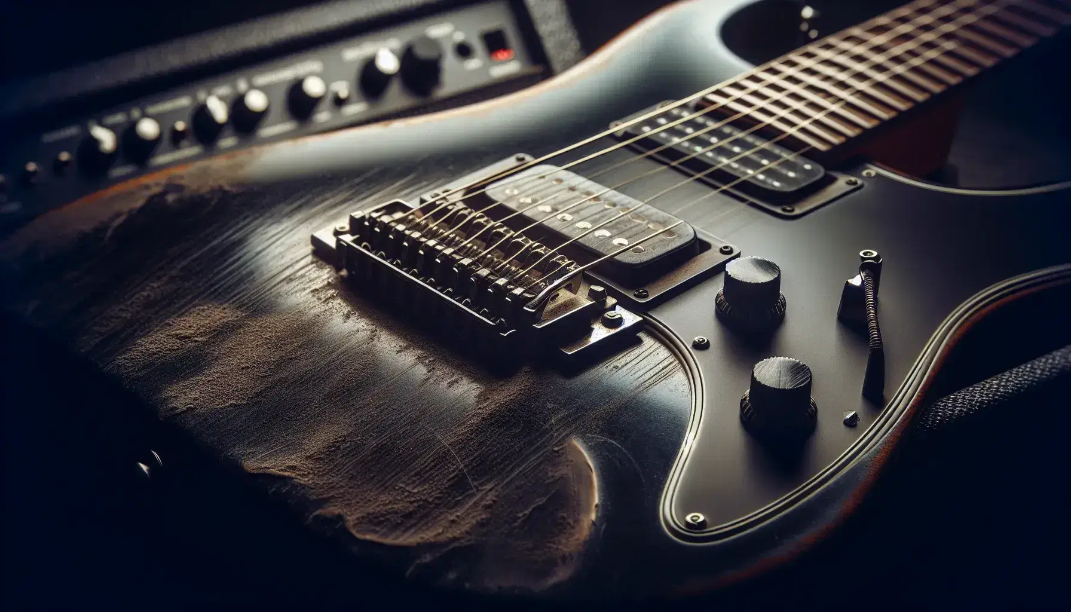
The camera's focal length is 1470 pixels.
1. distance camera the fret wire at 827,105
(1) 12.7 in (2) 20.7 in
2
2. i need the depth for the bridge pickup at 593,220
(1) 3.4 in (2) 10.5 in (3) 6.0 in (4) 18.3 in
4
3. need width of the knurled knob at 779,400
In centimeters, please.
1.9 cm
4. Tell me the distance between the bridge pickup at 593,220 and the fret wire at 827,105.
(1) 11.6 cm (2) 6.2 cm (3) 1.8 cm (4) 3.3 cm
1
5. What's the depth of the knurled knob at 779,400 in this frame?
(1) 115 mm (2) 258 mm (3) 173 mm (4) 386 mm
4
